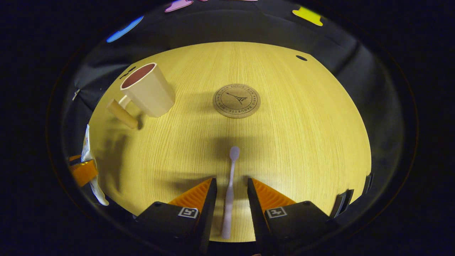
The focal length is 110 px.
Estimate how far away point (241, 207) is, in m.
0.13
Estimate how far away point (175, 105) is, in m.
0.22
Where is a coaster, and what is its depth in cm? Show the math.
Location: (236, 98)
Edges: (213, 100), (260, 100)
Apparent size = 260 - 213 = 47 px
Physical size ≈ 9.1 cm
Depth = focal length · physical size / apparent size = 110 · 9.1 / 47 = 21.3 cm
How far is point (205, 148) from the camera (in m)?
0.17
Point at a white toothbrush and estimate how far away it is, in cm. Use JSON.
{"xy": [234, 154], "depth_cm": 16.2}
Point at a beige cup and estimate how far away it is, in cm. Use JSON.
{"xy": [147, 91], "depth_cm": 13.7}
